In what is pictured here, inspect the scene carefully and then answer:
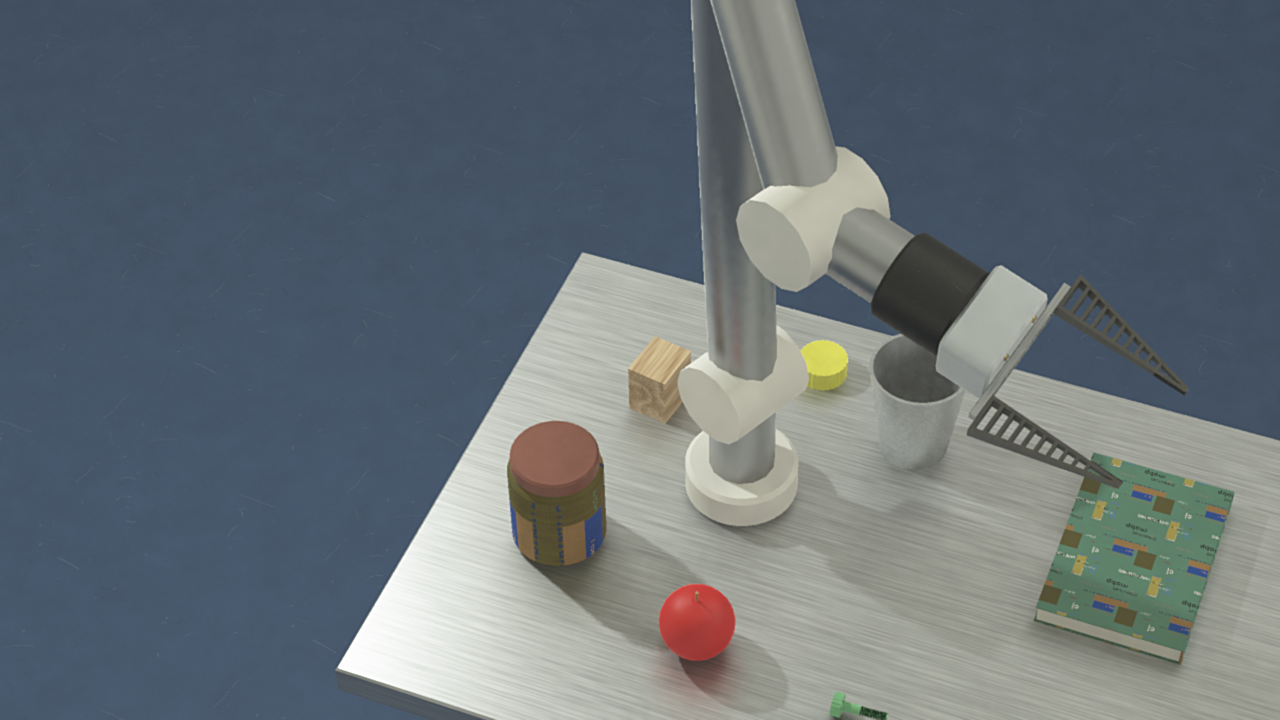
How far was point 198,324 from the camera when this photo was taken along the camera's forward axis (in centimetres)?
353.0

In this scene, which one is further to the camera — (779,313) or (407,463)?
(407,463)

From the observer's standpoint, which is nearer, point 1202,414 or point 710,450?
point 710,450

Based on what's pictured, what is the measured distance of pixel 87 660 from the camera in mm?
3138

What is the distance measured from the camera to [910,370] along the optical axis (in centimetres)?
218.7

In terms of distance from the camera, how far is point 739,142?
6.119ft

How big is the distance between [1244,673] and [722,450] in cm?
45.7

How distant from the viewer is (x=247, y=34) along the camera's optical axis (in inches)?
155.84

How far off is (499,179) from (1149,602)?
6.008 ft

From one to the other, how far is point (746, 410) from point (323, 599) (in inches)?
50.43

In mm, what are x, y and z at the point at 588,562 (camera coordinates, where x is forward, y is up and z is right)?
(2122, -169, -43)

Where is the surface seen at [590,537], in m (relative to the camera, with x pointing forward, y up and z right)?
(2.103, -0.147, -0.041)

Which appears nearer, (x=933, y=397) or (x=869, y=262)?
(x=869, y=262)

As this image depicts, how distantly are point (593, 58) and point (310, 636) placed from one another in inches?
45.26

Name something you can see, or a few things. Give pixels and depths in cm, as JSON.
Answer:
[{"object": "jar", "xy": [556, 493], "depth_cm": 205.0}, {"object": "cap", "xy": [825, 364], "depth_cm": 224.6}]

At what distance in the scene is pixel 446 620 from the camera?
2083 mm

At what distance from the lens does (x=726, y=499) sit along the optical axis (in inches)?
83.57

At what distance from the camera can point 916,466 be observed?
2181 mm
